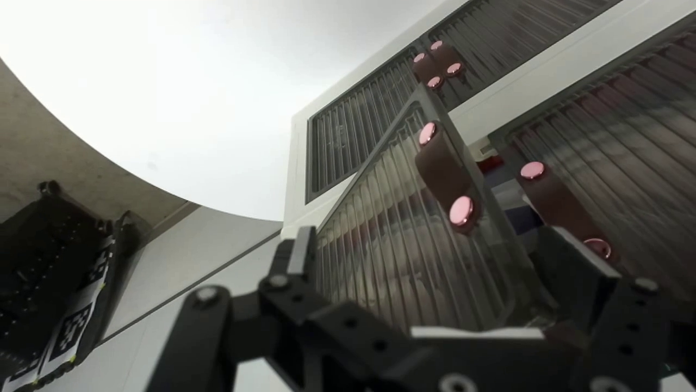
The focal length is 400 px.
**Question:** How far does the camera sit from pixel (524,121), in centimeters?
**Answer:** Somewhere near 32.1 centimeters.

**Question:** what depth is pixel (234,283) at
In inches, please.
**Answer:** Maybe 42.1 inches.

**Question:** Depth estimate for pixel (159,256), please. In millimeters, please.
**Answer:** 1561 millimeters.

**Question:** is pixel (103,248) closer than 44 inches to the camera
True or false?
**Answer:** False.

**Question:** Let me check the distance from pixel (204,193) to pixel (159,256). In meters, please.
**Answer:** ~0.963 meters

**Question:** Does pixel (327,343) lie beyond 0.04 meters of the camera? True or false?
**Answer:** True.

